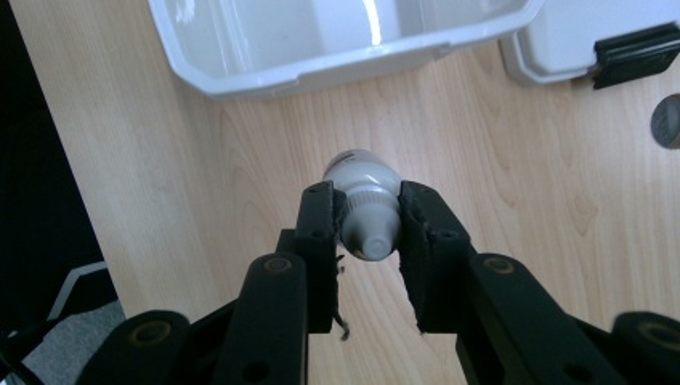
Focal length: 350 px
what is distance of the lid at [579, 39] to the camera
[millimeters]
Approximately 261 millimeters.
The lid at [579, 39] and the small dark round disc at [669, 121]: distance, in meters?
Somewhere around 0.130 meters.
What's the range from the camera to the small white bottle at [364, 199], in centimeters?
Close to 9.9 centimeters.
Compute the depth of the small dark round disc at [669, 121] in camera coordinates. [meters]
It's roughly 0.307 meters from the lens.
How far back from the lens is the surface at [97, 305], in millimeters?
It's roughly 418 millimeters from the lens.
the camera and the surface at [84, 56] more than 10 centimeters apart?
yes
